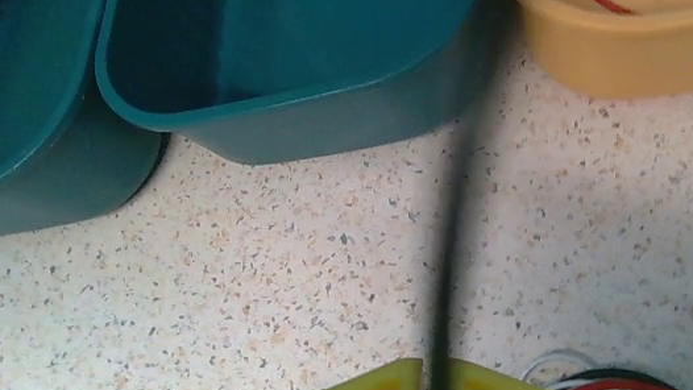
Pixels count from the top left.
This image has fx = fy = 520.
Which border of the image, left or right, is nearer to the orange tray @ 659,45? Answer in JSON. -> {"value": "right"}
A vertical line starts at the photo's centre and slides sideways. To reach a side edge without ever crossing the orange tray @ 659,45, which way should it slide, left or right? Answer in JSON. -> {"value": "left"}
